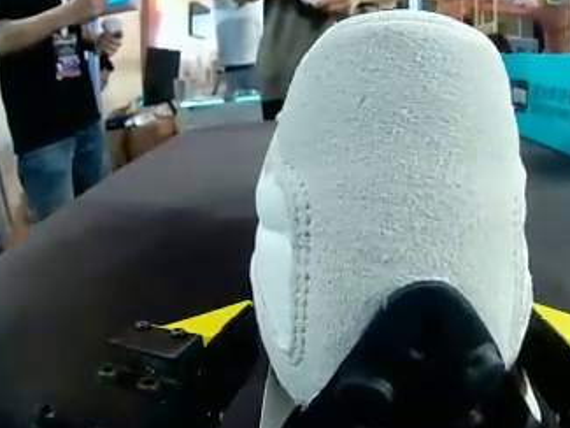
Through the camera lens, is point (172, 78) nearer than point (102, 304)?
No

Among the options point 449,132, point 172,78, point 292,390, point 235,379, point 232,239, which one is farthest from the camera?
point 172,78

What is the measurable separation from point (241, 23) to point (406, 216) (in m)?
1.980

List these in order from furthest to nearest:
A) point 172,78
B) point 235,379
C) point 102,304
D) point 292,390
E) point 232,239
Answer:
point 172,78, point 232,239, point 102,304, point 235,379, point 292,390

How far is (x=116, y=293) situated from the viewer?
0.715 ft

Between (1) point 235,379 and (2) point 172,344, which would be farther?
(1) point 235,379

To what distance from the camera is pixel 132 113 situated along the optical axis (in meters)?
1.901

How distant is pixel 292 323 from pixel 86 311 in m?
0.183

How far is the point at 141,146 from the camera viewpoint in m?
1.827

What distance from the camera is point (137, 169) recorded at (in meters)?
0.518

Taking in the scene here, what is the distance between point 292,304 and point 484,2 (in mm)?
6961

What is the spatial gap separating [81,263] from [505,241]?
0.936 ft

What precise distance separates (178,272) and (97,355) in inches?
3.36

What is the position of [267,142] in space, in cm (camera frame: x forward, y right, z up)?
(60.2, -3.1, 11.5)

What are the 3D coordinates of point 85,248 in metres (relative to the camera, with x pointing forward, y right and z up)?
(0.282, -0.173, -0.032)

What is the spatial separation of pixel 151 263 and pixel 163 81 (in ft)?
6.188

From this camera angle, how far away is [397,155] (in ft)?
0.184

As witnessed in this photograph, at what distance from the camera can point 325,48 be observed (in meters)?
0.060

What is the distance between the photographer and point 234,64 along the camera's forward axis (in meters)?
1.922

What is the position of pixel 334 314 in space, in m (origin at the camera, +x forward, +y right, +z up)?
(0.066, 0.008, -0.019)

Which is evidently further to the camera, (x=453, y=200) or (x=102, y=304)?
(x=102, y=304)

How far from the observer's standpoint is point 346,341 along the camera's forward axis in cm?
6.5

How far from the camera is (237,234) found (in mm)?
283
